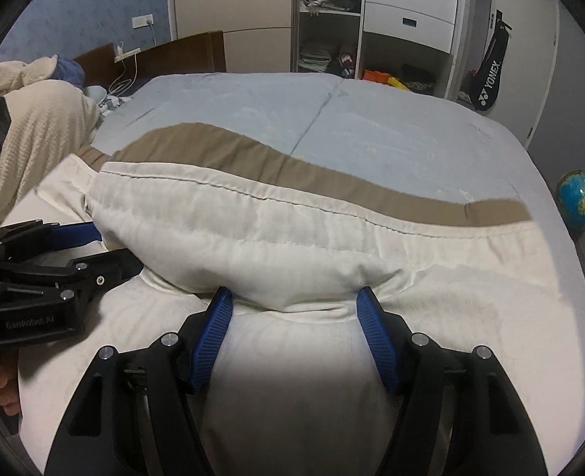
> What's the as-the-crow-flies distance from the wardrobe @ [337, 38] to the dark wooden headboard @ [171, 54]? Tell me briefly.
Roughly 104 centimeters.
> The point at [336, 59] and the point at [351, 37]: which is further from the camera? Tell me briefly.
My answer is the point at [336, 59].
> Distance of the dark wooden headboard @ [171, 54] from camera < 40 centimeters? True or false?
false
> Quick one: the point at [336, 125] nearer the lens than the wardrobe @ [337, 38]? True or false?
true
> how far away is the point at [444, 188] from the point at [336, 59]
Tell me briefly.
Approximately 146 centimeters.
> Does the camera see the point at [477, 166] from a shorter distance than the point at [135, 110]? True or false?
true
